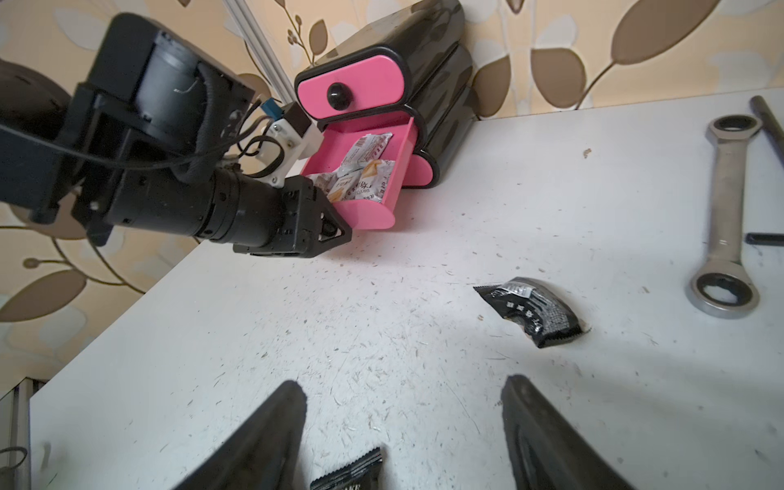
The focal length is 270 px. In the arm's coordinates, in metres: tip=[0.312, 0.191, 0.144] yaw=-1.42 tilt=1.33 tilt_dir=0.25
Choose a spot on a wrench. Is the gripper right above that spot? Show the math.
Wrench: at (722, 291)
Spot straight below the gripper: (475, 482)
Gap right in the picture: about 0.200 m
Gap up in the picture: about 0.091 m
Picture right, in the arm's axes = (cos(yaw), sin(yaw)) = (cos(-1.42), sin(-1.42)) = (0.150, -0.989)
Picture up, in the arm's axes = (-sin(yaw), cos(yaw)) = (0.989, 0.150)
Move = gap right * picture right + gap up * picture up = 0.200 * (0.150, -0.989) + 0.091 * (0.989, 0.150) = (0.120, -0.184) m
New position = tip + move = (0.312, 0.191) + (0.120, -0.184) = (0.432, 0.007) m
Distance to move = sqrt(0.120^2 + (-0.184)^2) = 0.220 m
Lined up (within 0.02 m)? 0.220 >= 0.02, so no
